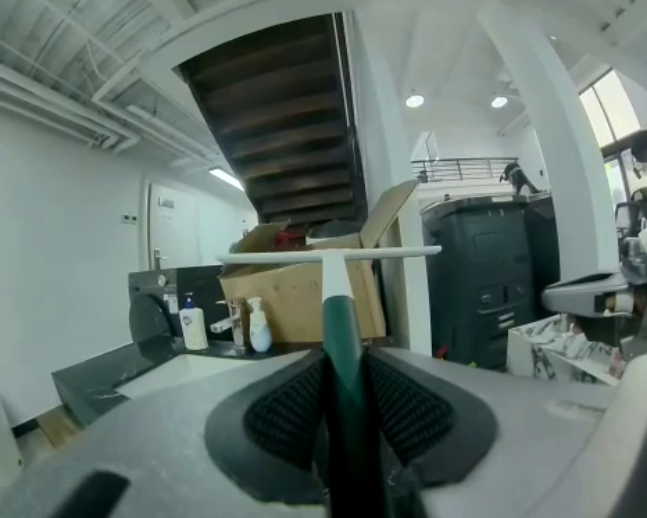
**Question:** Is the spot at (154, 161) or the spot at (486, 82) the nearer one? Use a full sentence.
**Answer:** Comparing the spot at (154, 161) and the spot at (486, 82), the smaller distance from the camera belongs to the spot at (154, 161).

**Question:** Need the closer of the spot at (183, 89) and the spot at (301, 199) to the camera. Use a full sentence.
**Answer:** Of the spot at (183, 89) and the spot at (301, 199), the lower depth value goes to the spot at (183, 89).

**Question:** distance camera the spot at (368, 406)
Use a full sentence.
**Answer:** The depth at the spot at (368, 406) is 0.1 m.

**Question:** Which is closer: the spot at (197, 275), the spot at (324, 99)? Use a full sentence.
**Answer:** Measured from the camera, the closer of the spot at (197, 275) and the spot at (324, 99) is the spot at (197, 275).

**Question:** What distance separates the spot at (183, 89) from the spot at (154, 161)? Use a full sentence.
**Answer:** Between the spot at (183, 89) and the spot at (154, 161), the distance is 1.4 m.

